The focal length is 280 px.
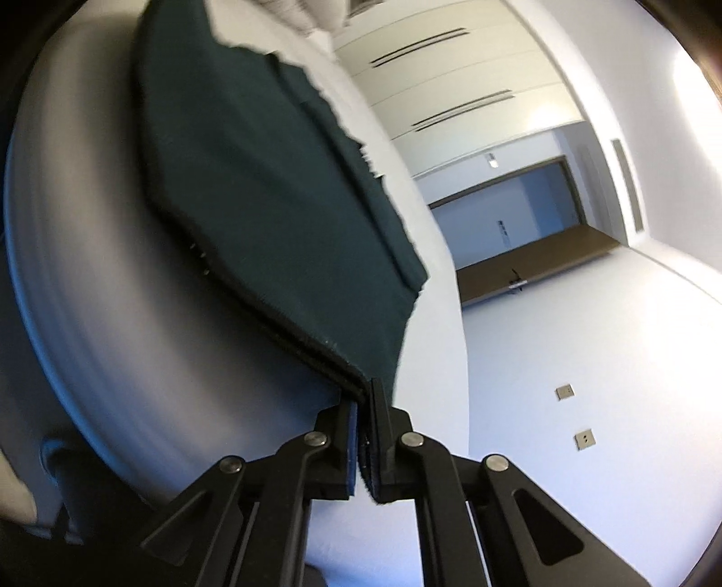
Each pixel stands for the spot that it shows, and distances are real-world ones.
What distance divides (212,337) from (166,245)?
0.06 m

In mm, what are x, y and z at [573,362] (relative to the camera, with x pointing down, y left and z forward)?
(317, -1259, 1275)

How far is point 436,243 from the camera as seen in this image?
98.6 cm

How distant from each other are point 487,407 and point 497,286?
136.3 centimetres

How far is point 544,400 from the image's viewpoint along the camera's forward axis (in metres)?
1.20

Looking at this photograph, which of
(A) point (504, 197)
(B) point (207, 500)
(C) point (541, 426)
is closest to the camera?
(B) point (207, 500)

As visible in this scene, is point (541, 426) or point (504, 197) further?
point (504, 197)

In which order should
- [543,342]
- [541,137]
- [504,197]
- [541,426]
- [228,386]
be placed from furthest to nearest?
[504,197], [541,137], [543,342], [541,426], [228,386]

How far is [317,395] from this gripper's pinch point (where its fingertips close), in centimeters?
7.5

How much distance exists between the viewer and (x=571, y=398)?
1.09 meters

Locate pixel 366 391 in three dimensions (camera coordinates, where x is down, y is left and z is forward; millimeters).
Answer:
(34, -2, 111)

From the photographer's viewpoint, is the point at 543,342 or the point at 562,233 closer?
the point at 543,342

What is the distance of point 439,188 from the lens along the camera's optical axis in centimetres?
277.0

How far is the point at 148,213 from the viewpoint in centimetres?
11.6

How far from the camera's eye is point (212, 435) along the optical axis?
11.5 centimetres

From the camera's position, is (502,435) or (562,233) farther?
(562,233)

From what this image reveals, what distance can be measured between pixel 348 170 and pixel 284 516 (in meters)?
0.41

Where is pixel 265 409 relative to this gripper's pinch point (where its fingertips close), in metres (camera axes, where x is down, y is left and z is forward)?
(0.023, 0.059, 0.021)

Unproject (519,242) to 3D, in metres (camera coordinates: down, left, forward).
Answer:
(-0.951, -2.259, 3.443)

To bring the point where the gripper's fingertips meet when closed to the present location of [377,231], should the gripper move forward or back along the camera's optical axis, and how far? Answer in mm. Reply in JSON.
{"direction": "forward", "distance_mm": 272}

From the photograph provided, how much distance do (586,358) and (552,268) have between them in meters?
1.17

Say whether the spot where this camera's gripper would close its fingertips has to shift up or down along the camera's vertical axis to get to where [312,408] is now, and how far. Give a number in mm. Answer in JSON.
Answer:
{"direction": "down", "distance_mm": 33}

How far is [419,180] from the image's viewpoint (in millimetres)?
2755

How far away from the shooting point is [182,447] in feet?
0.33

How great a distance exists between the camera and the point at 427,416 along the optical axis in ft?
1.11

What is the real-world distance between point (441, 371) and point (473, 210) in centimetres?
351.4

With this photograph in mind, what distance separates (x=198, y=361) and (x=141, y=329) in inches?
1.39
